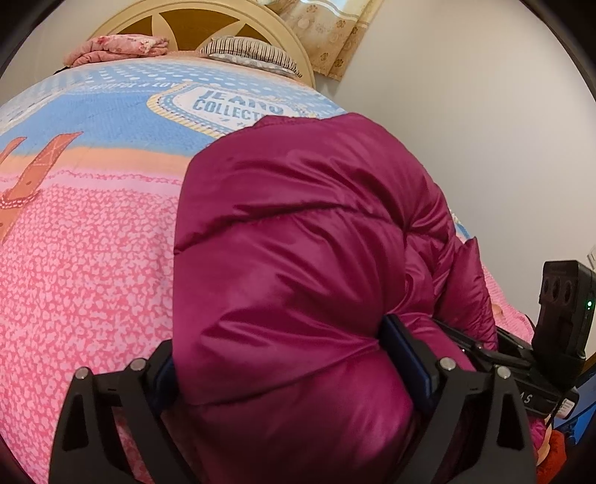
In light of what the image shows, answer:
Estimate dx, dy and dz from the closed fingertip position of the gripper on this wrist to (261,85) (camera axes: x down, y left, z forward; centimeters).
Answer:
(-55.2, 8.9, 42.0)

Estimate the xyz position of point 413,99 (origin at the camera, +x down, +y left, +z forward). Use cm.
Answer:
(-113.4, -91.8, 119.4)

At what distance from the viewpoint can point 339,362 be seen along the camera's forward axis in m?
0.076

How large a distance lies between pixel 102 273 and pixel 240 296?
8.4 centimetres

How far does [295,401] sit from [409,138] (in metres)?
1.737

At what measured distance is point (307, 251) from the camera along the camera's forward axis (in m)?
0.078

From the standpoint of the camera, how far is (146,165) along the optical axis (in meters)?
0.150

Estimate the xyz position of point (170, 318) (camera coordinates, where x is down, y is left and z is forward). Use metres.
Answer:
(0.032, 0.057, 0.093)

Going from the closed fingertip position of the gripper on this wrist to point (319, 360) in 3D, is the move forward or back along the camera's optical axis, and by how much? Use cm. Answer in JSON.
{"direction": "back", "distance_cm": 5.8}

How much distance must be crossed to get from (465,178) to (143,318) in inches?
57.80

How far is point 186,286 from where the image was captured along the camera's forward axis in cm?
8.1

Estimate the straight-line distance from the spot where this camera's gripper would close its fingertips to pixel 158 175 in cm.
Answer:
14.3

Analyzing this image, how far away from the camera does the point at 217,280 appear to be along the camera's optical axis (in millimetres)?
76

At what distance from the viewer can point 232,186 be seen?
0.088 meters

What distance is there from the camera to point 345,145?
91mm

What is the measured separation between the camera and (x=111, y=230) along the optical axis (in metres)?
0.103

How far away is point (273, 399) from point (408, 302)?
0.262 feet

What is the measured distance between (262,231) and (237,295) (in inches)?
0.97

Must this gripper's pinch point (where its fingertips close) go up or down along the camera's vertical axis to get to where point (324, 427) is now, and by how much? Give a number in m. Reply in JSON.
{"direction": "down", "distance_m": 0.027}

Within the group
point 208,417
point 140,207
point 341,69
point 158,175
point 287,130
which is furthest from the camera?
point 341,69

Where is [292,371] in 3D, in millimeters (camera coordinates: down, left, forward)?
(41, -1, 68)

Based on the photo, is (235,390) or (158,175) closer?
(235,390)

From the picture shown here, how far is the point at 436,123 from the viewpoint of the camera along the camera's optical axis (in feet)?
3.538

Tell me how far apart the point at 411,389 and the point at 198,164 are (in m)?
0.142

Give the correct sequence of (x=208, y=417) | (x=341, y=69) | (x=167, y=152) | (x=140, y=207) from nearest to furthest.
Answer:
(x=208, y=417) → (x=140, y=207) → (x=167, y=152) → (x=341, y=69)

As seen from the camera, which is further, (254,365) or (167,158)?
(167,158)
